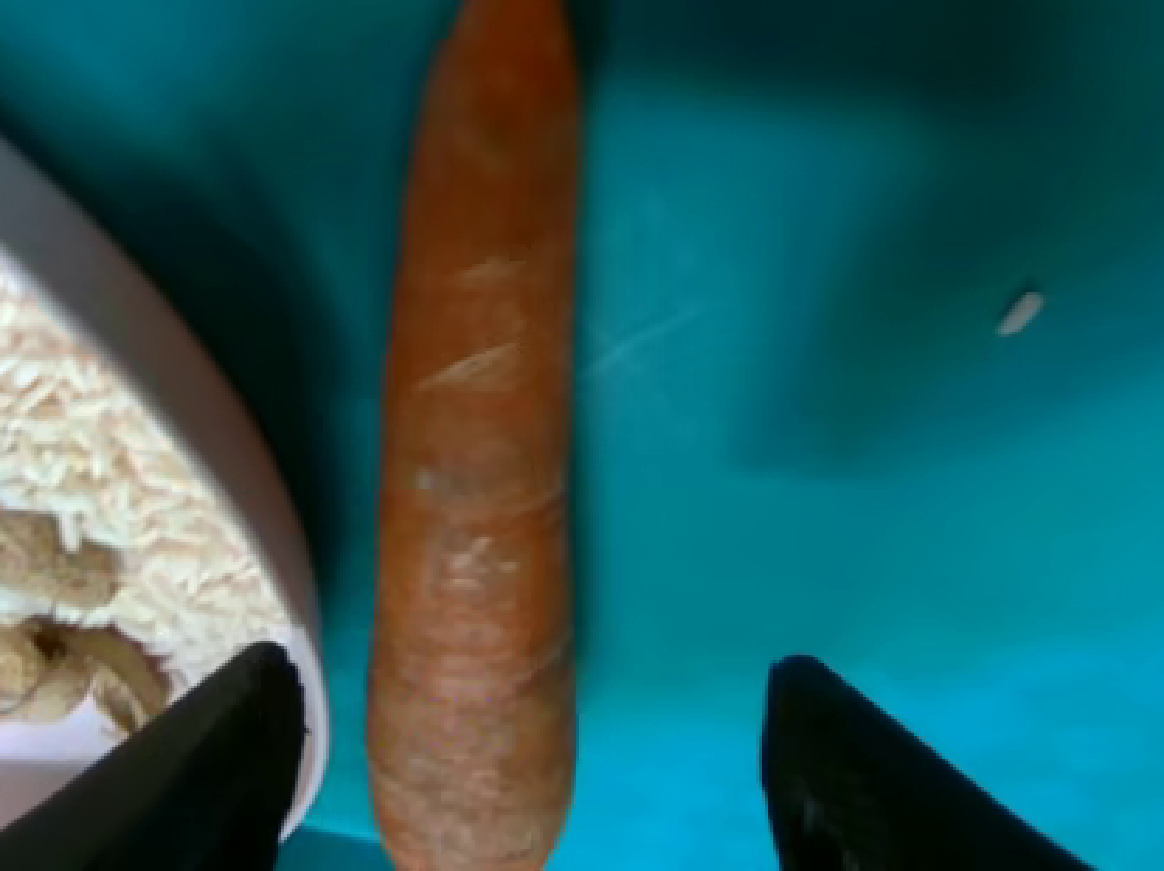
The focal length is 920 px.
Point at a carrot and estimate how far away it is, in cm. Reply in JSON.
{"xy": [470, 664], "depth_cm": 9.9}
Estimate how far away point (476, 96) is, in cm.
7.0
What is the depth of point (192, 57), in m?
0.084
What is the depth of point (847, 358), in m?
0.094
